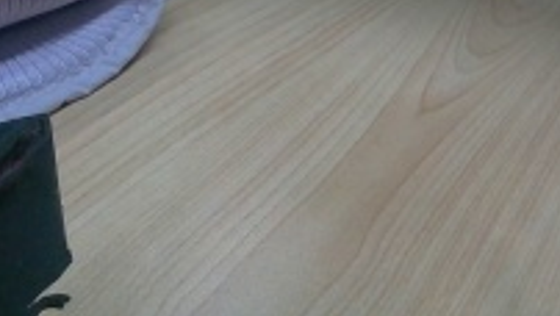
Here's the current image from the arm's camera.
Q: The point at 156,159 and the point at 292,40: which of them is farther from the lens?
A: the point at 292,40
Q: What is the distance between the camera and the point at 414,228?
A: ~164 mm
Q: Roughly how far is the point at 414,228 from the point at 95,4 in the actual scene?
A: ~130 mm
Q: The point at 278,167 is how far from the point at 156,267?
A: ~48 mm
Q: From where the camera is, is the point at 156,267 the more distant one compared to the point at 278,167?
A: no
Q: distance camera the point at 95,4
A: ~206 mm
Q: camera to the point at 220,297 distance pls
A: ~146 mm
